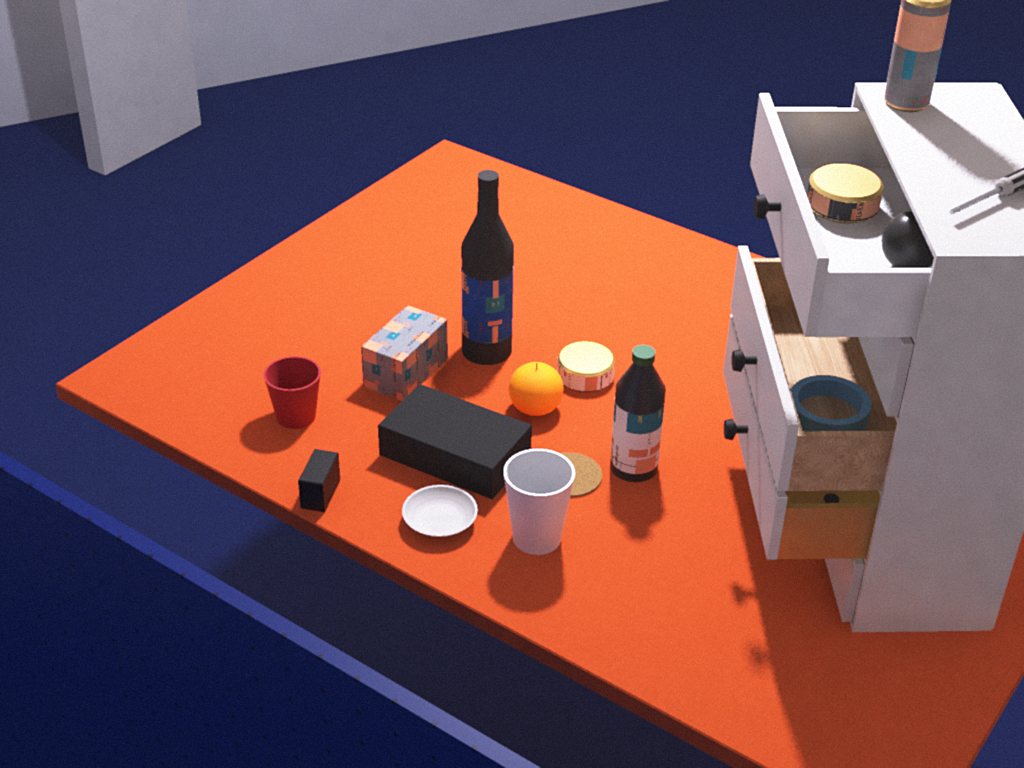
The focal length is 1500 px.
- width of the bowl in scene (m): 0.10
- greater camera distance (the ball, the bowl): bowl
- the block at (319, 480) distance from lens (m): 1.94
